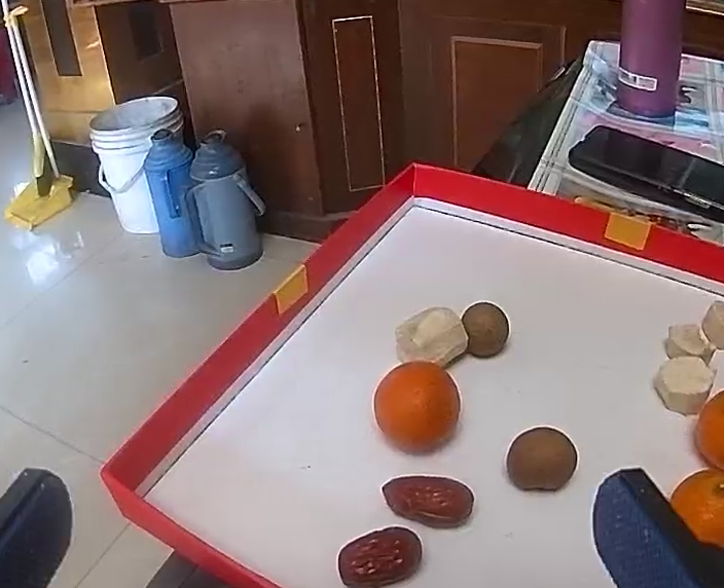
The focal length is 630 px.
3D dist point (666, 231) to point (486, 549) (mm) ... 211
front-most of point (486, 549), point (586, 377) ... point (486, 549)
camera range to point (675, 448) (mm) ... 239
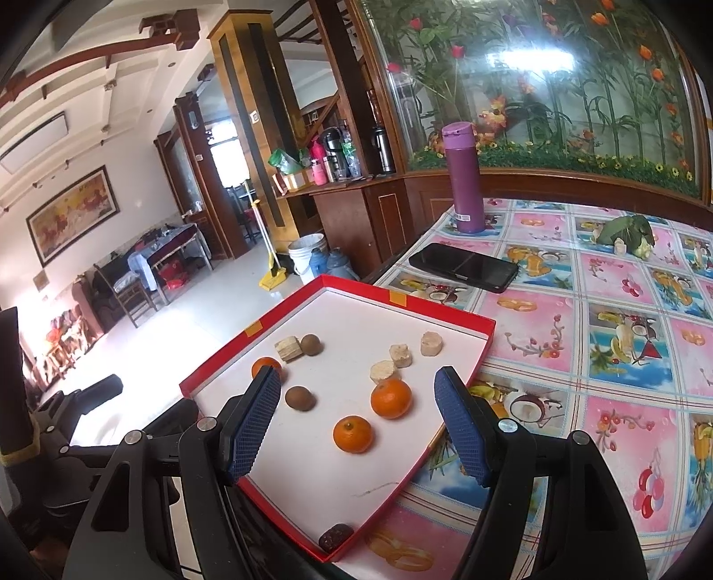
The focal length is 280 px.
3D dist point (412, 76) to point (179, 164) (mm) ... 4292
front-most of point (345, 266), point (231, 163) ... point (345, 266)
camera range to point (179, 164) (mm) ... 3594
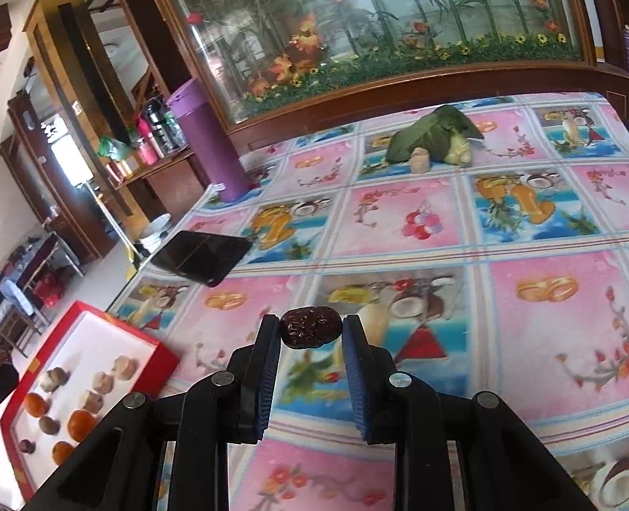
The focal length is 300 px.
3D dist point (287, 20) to point (188, 296) (mm) ... 1253
front-most of point (396, 254), point (287, 20) ... point (396, 254)
camera range to point (431, 350) (mm) ... 176
